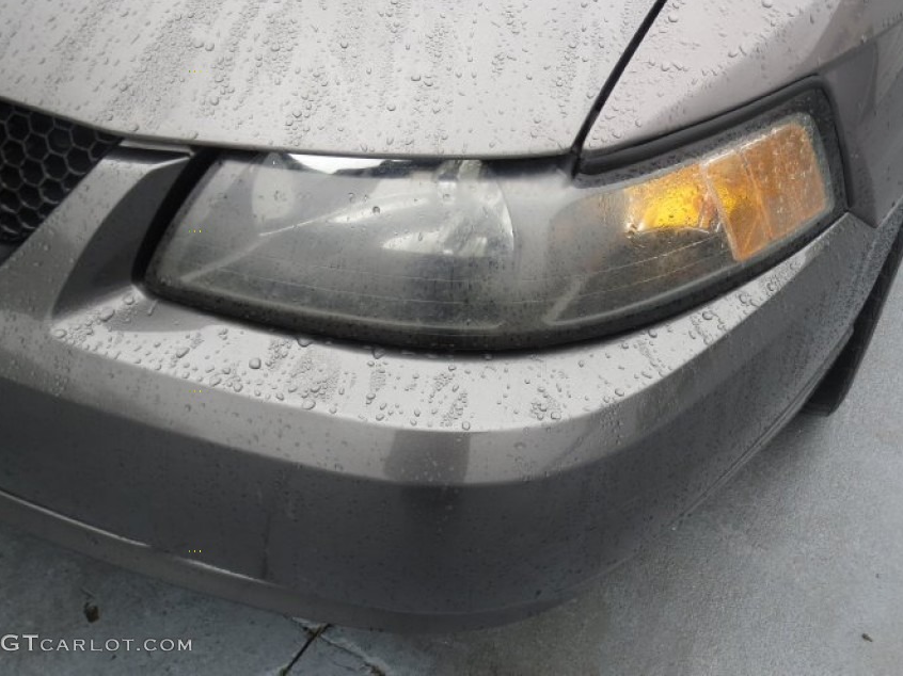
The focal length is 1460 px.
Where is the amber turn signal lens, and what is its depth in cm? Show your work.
Pixel: (741, 191)
Opposite edges: (627, 220), (824, 170)
Size in pixels = sqrt((824 - 627)**2 + (220 - 170)**2) = 203 px
Real size ~ 14.9 cm
Distance = focal length * real size / size in pixels = 1460 * 14.9 / 203 = 107.2 cm
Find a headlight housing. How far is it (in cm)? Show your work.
Pixel: (496, 238)
Opposite edges: (147, 276), (841, 200)
Size in pixels = sqrt((841 - 147)**2 + (276 - 200)**2) = 698 px
Real size ~ 48.8 cm
Distance = focal length * real size / size in pixels = 1460 * 48.8 / 698 = 102.1 cm
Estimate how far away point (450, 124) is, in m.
1.009
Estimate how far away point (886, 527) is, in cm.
153.4
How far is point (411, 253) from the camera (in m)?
1.015
